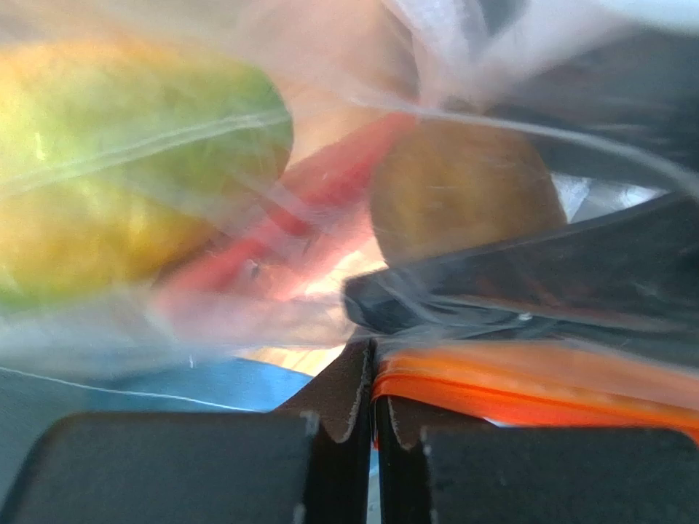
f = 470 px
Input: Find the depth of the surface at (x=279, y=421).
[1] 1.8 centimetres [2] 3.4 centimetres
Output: 2
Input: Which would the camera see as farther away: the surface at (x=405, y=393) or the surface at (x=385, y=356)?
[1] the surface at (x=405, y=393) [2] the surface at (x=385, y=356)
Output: 2
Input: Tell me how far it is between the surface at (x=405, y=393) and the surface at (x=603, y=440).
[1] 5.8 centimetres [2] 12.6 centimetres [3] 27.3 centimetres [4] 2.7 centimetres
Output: 1
